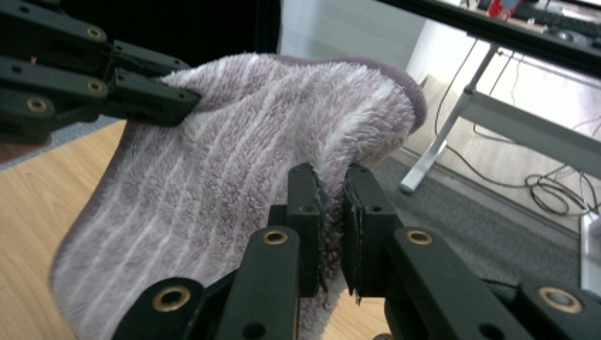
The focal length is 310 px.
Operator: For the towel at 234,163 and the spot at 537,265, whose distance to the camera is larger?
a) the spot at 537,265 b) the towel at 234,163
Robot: a)
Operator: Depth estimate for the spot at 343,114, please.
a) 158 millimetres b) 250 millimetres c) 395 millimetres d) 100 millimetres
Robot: d)
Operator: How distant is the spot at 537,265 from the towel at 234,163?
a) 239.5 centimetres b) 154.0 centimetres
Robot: b)
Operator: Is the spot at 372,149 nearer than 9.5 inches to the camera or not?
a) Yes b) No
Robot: a)
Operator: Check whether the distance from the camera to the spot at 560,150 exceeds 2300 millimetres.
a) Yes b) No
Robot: b)
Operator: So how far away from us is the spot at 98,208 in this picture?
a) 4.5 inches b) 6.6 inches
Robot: b)
